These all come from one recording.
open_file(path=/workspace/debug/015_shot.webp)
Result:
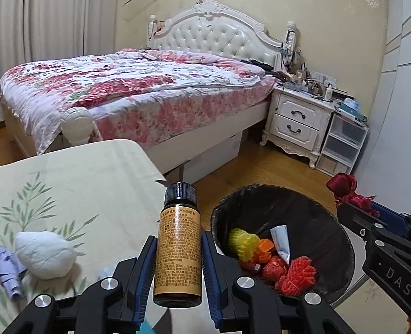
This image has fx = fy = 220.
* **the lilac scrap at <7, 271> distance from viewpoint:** 12.0 centimeters
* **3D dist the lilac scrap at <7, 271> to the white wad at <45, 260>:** 4.5 centimeters
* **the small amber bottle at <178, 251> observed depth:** 9.9 centimeters
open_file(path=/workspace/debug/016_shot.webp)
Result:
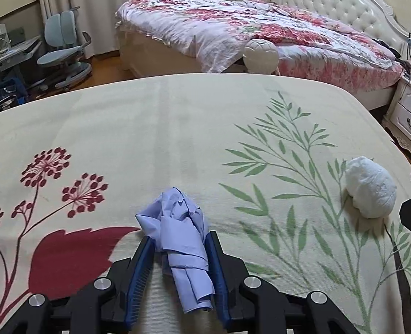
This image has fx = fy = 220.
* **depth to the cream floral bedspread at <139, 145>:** 19.3 centimeters
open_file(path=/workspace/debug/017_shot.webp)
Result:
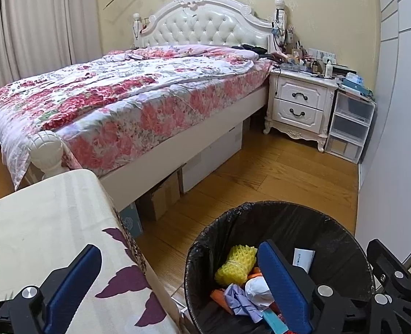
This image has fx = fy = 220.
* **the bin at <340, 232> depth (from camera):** 30.2 centimeters
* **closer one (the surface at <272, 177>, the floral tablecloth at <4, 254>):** the floral tablecloth at <4, 254>
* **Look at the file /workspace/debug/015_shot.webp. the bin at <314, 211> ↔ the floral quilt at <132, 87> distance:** 71.2 centimeters
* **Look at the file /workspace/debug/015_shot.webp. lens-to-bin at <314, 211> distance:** 42.3 centimeters
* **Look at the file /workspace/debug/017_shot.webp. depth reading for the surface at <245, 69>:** 128.7 centimeters
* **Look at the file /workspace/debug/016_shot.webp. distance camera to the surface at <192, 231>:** 10.7 centimeters
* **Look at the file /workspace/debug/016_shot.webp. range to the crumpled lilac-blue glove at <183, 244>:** 9.8 centimeters
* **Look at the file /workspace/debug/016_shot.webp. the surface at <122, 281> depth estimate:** 7.2 centimeters
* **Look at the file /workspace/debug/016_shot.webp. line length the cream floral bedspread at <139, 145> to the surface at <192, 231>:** 11.3 centimeters
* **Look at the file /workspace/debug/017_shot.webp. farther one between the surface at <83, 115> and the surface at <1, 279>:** the surface at <83, 115>
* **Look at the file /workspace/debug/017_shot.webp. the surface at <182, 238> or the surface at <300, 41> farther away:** the surface at <300, 41>
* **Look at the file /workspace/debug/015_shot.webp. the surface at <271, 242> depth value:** 42.2 centimeters
